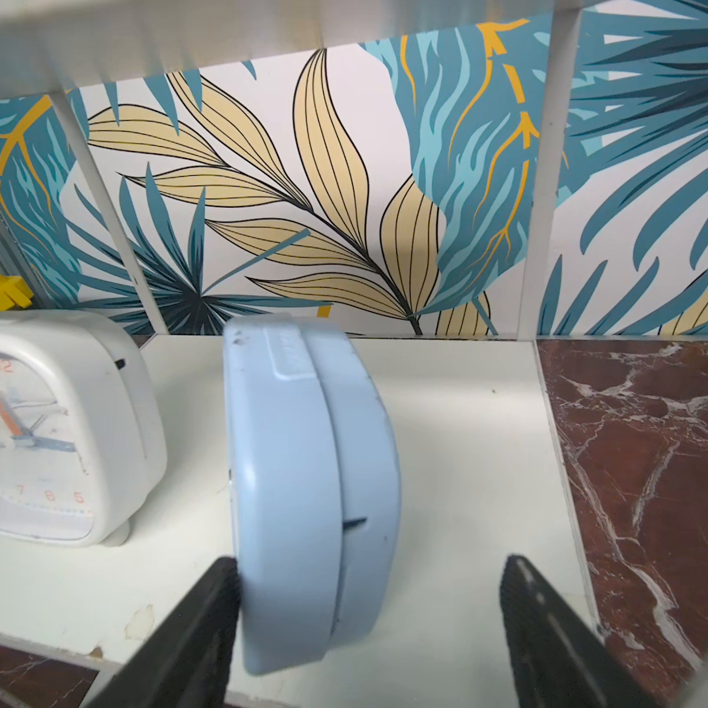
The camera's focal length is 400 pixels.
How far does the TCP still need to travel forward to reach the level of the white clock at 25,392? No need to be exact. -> 7 cm.
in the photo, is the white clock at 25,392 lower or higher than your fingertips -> Higher.
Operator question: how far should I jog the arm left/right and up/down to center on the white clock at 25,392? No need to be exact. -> Left by 14 cm, then up by 0 cm.
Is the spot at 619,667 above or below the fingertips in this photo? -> Below.
